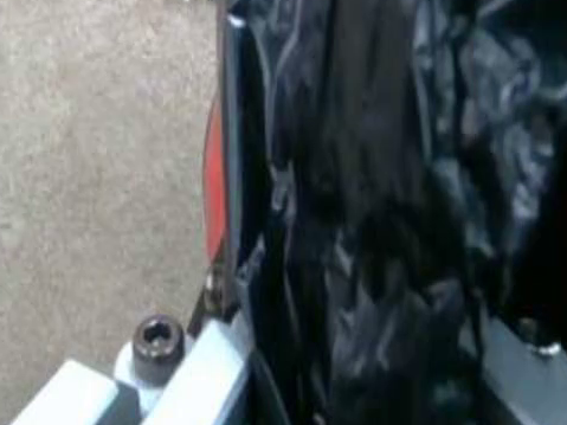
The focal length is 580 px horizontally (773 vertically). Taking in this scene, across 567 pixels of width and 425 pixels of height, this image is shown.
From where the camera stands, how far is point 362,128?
0.228ft

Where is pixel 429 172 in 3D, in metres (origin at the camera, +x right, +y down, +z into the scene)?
(0.016, -0.004, 0.066)

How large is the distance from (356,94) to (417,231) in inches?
0.55

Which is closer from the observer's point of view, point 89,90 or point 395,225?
point 395,225

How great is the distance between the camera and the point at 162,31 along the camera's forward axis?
49.5cm

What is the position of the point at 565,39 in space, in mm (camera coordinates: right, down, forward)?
(31, -15, 65)

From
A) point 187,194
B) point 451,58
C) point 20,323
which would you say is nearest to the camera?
point 451,58

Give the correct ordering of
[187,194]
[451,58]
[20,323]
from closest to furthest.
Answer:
[451,58]
[20,323]
[187,194]

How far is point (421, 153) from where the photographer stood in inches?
2.58

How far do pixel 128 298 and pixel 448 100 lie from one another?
365 mm

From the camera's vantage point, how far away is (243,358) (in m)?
0.08

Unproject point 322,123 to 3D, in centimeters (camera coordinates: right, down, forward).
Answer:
(0.5, -0.9, 7.3)

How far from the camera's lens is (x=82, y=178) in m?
0.42

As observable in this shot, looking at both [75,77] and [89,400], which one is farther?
[75,77]

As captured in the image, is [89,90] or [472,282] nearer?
[472,282]

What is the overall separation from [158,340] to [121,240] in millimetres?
335

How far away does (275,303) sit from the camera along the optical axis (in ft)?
0.27

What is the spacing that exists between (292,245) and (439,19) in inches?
1.15

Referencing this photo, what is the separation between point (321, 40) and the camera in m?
0.07

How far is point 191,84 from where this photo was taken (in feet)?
1.59

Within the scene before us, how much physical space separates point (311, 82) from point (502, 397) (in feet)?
0.13

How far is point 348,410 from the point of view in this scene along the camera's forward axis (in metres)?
0.08
